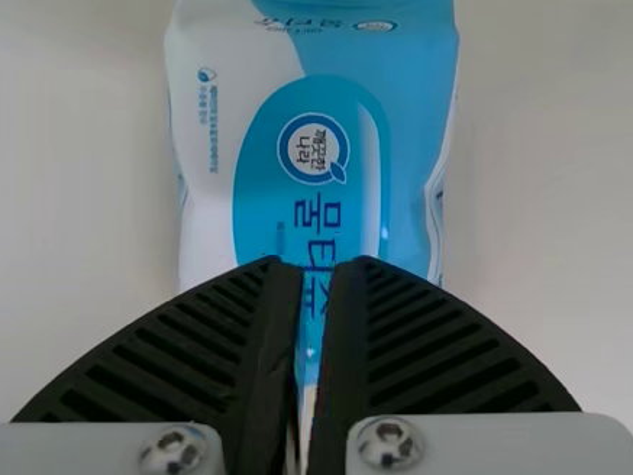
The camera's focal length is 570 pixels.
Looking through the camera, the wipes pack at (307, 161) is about 153 millimeters away.
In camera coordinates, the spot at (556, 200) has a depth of 205 millimeters.
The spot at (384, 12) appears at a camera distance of 156 millimeters.
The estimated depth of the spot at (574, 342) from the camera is 222 millimeters.
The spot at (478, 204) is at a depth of 207 millimeters.
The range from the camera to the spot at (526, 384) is 82 millimeters.
